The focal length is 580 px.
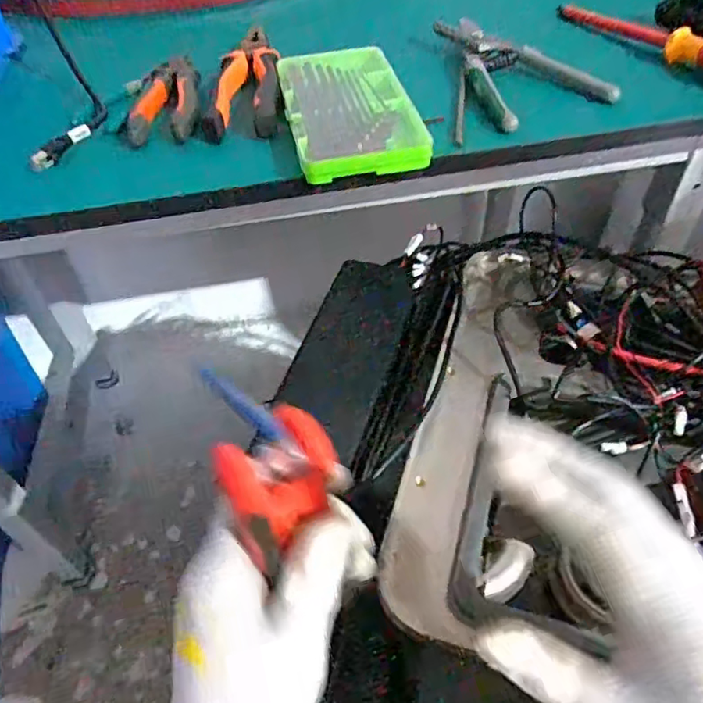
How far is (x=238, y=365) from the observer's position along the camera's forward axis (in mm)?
1414

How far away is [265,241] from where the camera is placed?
4.272 feet

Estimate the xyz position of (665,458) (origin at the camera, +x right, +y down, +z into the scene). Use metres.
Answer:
(0.232, 0.079, 0.432)

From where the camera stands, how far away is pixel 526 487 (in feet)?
0.720

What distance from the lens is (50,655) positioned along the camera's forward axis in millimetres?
914

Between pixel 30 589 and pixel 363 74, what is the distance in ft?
3.009

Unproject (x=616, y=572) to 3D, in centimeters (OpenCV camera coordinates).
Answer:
(9.4, 7.8, 20.8)

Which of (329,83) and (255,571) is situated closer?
(255,571)

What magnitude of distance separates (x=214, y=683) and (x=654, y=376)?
376 mm

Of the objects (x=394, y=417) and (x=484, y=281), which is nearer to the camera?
(x=394, y=417)

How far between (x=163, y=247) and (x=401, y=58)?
0.667m

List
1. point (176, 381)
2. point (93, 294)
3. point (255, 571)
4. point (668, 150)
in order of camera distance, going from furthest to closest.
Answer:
point (176, 381) → point (93, 294) → point (668, 150) → point (255, 571)

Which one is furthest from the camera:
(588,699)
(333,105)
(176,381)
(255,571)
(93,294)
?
(176,381)

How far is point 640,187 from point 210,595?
1.879 ft

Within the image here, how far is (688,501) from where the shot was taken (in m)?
0.427

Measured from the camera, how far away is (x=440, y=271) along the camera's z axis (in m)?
0.565

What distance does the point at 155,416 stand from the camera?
138.4cm

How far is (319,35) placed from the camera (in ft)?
2.780

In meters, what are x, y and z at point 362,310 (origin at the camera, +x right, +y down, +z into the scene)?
(0.011, -0.038, 0.546)

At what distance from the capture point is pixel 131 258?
1.251 metres

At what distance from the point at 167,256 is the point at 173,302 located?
10.8 cm

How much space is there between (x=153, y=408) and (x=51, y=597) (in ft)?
1.657

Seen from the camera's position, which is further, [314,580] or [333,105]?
[333,105]
